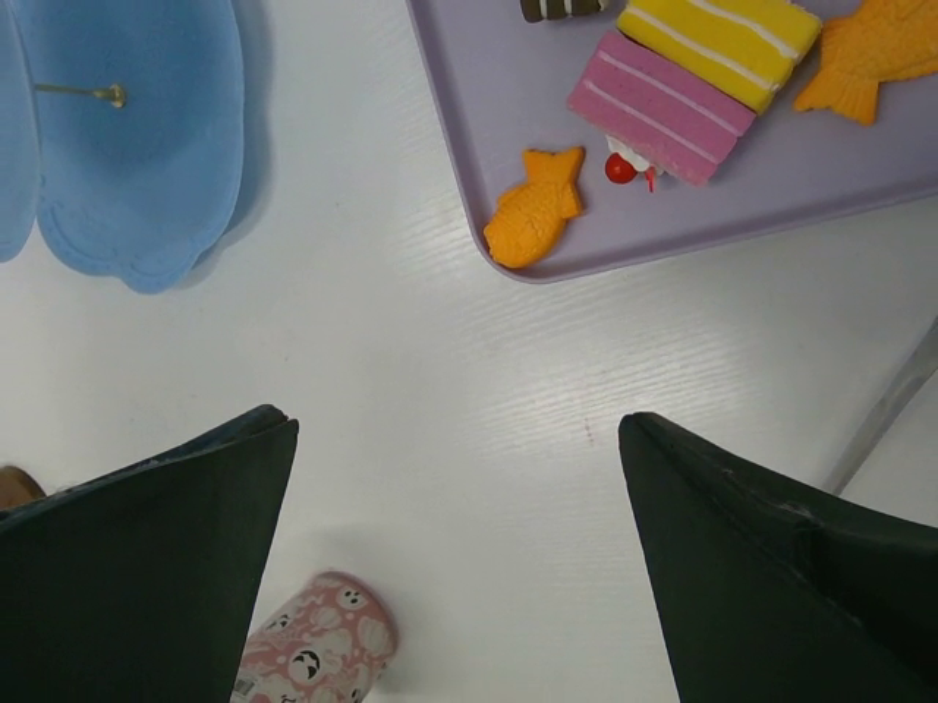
Input: To put the pink ball cake at the image centre by turning the camera, should the camera turn left or right?
Output: right
Input: If the gripper must move away from the pink ball cake, should it shift left or right in this view?
Output: left
